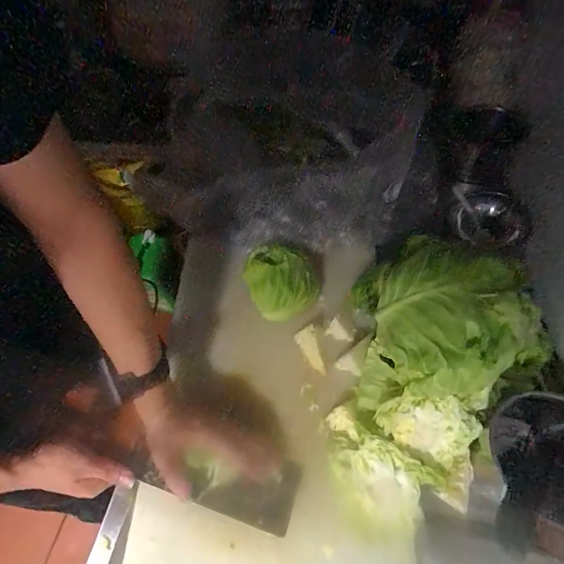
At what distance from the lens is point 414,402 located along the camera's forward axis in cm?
45.0

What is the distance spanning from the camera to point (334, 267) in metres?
0.647

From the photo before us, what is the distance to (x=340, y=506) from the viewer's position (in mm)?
418

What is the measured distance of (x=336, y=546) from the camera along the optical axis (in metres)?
0.408

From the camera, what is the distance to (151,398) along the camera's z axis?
1.522ft

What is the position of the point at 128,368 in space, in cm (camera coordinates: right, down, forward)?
(-18.8, 10.6, 43.7)

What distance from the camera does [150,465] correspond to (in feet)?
1.388

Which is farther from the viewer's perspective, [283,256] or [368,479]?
[283,256]

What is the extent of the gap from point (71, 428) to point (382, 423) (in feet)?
1.251

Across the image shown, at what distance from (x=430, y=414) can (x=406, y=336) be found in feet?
0.379

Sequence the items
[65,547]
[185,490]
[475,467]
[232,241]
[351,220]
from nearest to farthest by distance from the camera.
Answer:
1. [185,490]
2. [475,467]
3. [351,220]
4. [232,241]
5. [65,547]

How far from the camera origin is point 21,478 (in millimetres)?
390

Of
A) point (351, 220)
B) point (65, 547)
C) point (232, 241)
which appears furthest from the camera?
point (65, 547)

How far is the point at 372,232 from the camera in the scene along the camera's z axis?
0.576 m

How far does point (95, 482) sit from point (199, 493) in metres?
0.123

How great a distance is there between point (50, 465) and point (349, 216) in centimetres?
50.9

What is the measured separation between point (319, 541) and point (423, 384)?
219 millimetres

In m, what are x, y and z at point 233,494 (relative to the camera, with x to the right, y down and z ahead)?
(-0.056, 0.248, 0.416)

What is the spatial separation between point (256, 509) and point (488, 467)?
0.955 ft

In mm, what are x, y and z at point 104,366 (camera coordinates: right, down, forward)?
(-220, 104, 439)

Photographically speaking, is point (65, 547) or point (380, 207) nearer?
point (380, 207)

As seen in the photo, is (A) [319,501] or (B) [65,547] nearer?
(A) [319,501]

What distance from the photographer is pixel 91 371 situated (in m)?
0.438
